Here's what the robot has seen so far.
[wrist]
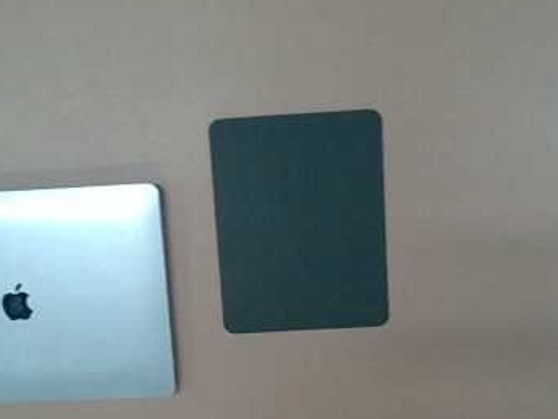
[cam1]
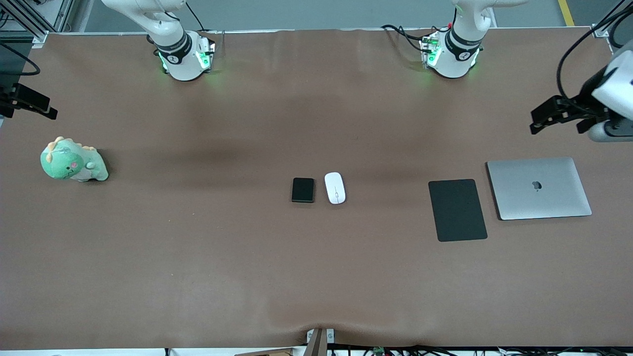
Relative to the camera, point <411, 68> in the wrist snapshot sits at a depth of 60.1cm.
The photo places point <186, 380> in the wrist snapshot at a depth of 62.4cm.
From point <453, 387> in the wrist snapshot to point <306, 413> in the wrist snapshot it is 15.2cm.
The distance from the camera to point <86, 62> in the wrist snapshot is 61.4cm.
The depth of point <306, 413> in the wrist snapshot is 62.1cm.
